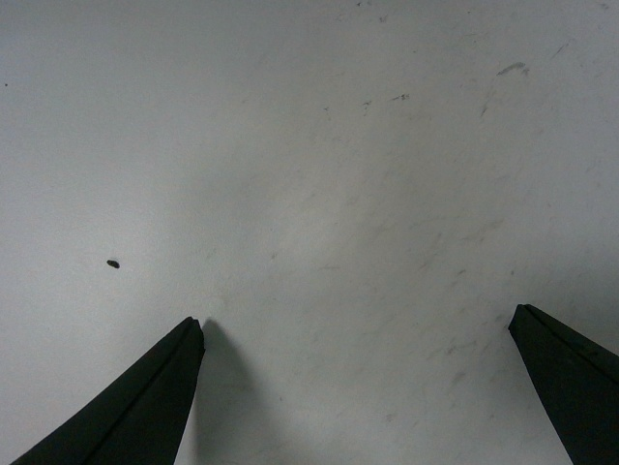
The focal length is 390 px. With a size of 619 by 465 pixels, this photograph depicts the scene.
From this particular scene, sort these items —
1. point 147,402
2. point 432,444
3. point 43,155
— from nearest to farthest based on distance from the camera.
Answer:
1. point 147,402
2. point 432,444
3. point 43,155

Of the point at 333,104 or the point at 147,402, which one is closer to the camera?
the point at 147,402

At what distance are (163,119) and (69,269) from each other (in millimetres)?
52

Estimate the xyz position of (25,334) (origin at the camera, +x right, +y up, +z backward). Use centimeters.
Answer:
(-7.9, -2.7, -10.5)

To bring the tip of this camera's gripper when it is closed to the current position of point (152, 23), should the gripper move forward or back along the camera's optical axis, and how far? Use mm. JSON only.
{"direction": "forward", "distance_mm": 25}

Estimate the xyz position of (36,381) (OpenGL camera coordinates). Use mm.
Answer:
(-74, -39, -103)

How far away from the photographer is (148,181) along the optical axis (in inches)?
4.42

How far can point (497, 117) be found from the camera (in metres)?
0.113

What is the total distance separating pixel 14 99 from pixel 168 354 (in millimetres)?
104

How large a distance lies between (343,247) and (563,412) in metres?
0.061

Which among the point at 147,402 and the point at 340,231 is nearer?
the point at 147,402

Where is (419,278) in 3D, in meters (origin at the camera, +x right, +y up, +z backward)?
(0.029, -0.011, -0.102)

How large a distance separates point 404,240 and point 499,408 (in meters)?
0.048

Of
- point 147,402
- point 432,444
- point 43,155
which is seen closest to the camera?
point 147,402

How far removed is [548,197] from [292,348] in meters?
0.083

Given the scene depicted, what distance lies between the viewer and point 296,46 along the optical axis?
120mm

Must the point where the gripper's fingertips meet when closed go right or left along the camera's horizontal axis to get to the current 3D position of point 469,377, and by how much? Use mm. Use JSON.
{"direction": "right", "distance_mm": 33}

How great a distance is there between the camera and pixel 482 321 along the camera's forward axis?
0.327ft

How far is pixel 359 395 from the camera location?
0.097 m

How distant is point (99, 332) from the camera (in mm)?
104

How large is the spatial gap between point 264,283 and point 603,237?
94mm

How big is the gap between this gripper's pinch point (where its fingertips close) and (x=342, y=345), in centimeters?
0.6

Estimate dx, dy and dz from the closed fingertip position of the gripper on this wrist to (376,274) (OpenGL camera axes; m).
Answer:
(0.010, 0.013, -0.003)

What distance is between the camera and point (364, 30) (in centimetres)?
12.0

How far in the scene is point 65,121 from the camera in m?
0.120

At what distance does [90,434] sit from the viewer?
6.4 centimetres

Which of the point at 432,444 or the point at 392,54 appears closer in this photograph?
the point at 432,444
